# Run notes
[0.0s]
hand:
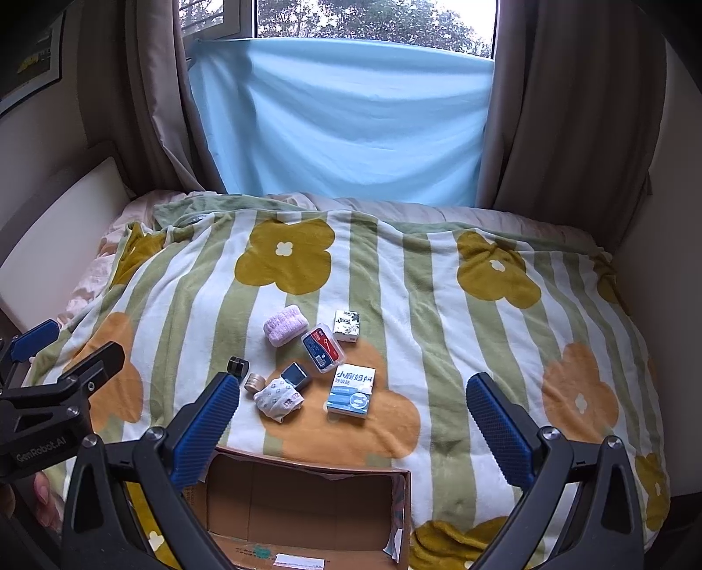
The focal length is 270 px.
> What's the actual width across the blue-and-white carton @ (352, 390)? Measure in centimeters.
6.7 centimeters
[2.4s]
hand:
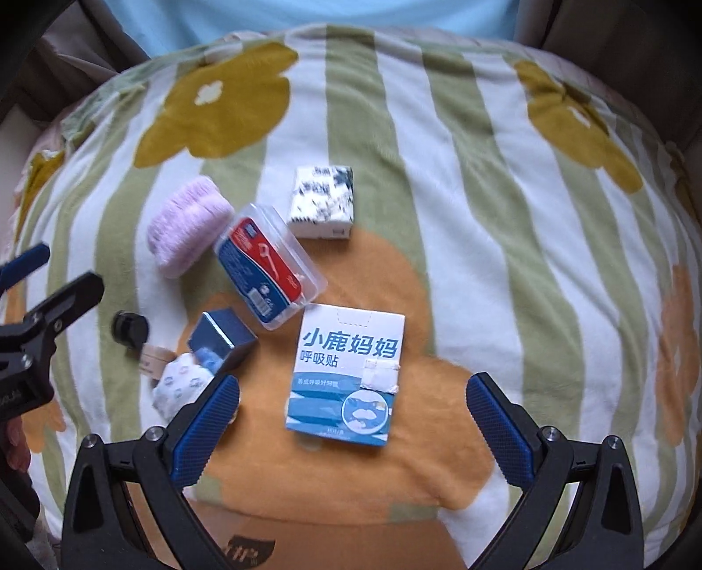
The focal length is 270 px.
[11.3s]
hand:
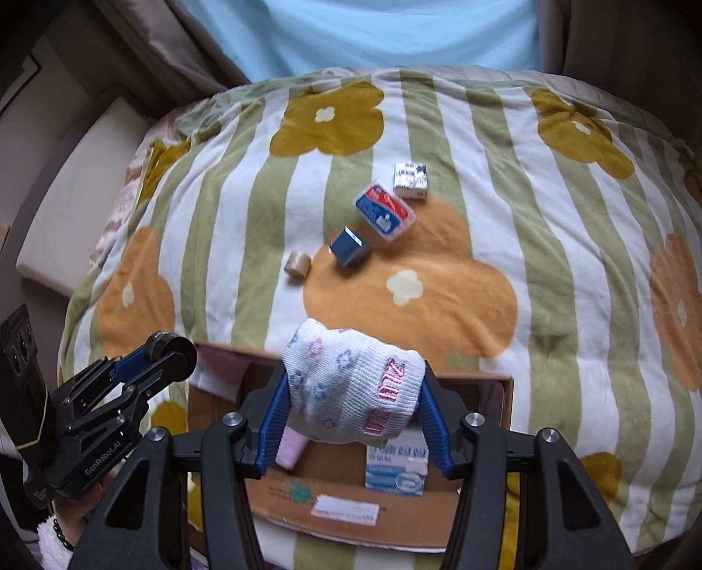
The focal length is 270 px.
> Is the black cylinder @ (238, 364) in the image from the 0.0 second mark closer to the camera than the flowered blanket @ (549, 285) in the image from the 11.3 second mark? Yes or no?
no
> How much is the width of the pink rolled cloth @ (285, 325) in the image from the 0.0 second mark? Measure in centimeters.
5.7 centimeters
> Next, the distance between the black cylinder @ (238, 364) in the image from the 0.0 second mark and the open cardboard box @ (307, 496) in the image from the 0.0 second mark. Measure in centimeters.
26.8 centimeters
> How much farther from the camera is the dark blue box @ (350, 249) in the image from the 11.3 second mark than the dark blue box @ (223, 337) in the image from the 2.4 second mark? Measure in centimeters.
17.8 centimeters
